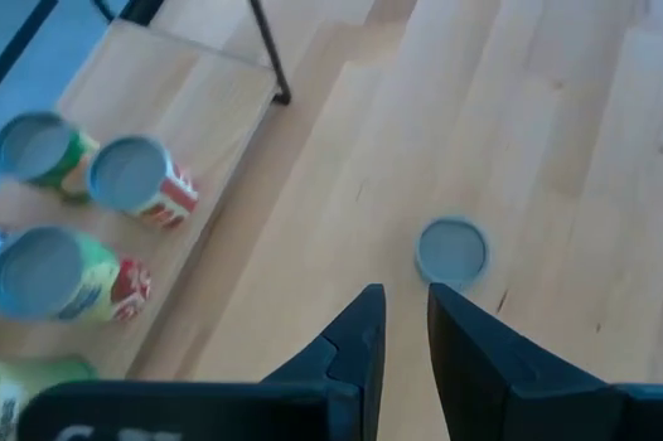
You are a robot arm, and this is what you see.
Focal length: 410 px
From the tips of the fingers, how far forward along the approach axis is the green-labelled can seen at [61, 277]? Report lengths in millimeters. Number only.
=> 148
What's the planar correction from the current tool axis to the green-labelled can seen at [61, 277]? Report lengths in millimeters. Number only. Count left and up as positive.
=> +216, -67
